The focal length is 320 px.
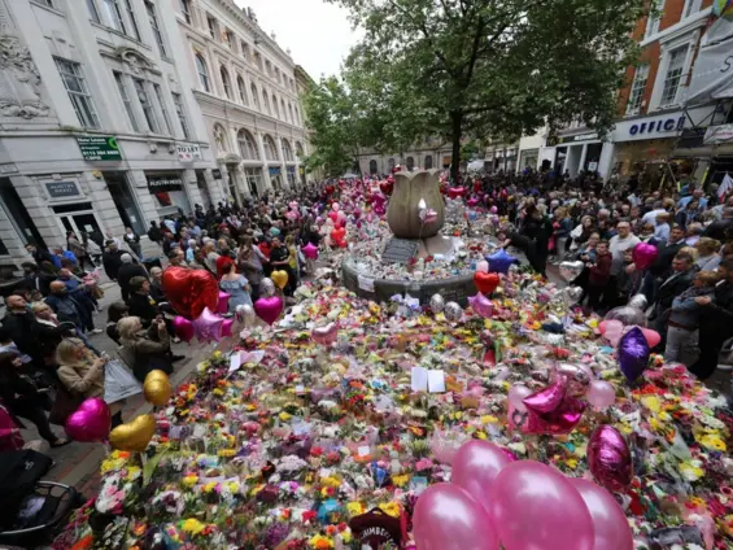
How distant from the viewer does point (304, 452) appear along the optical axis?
2.80 metres

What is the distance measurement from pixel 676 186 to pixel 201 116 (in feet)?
78.4

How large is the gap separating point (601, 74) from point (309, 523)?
1368 cm

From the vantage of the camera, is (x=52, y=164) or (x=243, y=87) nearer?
(x=52, y=164)

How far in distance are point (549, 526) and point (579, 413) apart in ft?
4.07

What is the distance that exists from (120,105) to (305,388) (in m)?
16.6

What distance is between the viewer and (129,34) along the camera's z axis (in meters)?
14.4

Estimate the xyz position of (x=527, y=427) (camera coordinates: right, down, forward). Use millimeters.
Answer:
(1309, 1240, 2556)

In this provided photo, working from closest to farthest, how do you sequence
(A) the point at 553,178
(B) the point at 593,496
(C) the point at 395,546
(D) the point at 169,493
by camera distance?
(B) the point at 593,496
(C) the point at 395,546
(D) the point at 169,493
(A) the point at 553,178

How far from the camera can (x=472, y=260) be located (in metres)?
6.36

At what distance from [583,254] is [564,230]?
339cm

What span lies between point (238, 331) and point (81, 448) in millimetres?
2124

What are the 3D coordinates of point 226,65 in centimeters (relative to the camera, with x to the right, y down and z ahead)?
(-1021, -1529, 2303)

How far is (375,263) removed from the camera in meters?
6.52

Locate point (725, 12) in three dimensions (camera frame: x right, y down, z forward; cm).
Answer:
(1209, -883, 1056)

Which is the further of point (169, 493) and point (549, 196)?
point (549, 196)

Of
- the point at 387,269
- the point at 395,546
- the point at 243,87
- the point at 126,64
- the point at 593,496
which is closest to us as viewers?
the point at 593,496

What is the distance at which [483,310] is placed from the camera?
4468mm

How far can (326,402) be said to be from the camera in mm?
3204

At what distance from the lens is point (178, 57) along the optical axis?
685 inches

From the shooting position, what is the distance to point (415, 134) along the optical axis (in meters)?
12.6

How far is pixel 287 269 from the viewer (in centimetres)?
690
